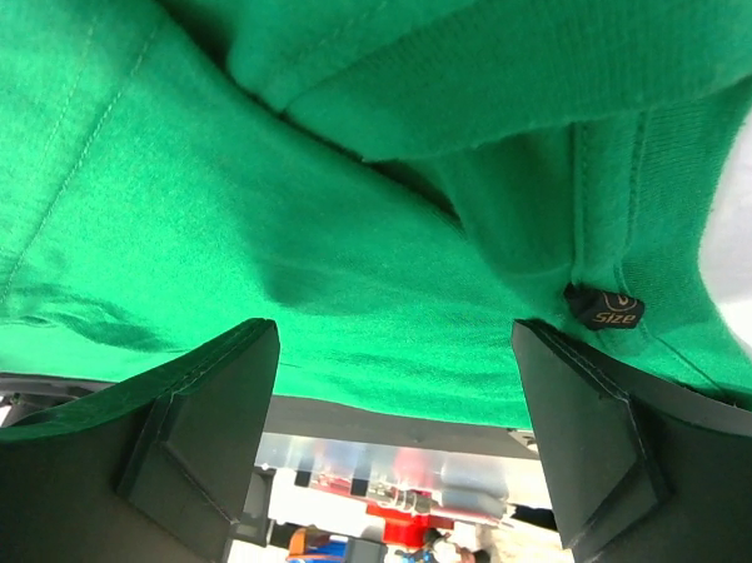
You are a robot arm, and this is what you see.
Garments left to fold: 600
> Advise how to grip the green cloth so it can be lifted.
Pinch a raised fold
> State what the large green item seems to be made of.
It seems to be made of soft knitted fabric.
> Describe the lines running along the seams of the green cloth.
Rows of stitching
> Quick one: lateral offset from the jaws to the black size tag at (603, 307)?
right 2.0 in
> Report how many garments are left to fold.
There are 600 garments left to fold.
